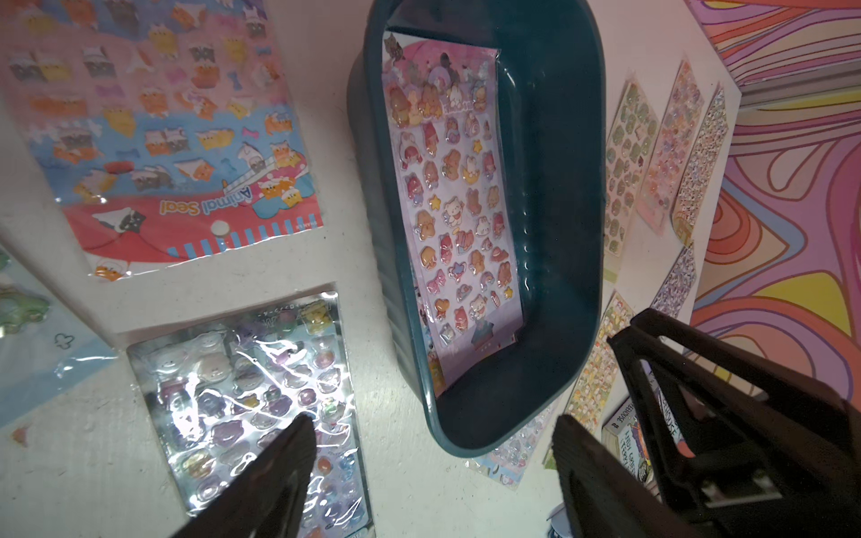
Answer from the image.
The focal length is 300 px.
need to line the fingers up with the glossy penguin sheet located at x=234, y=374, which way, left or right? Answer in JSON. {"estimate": "left"}
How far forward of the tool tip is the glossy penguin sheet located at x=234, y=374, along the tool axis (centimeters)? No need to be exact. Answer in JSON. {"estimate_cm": 6}
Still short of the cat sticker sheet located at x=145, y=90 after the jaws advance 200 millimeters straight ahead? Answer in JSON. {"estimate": false}
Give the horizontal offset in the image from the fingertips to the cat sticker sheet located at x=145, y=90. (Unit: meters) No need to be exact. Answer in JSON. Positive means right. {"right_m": -0.12}
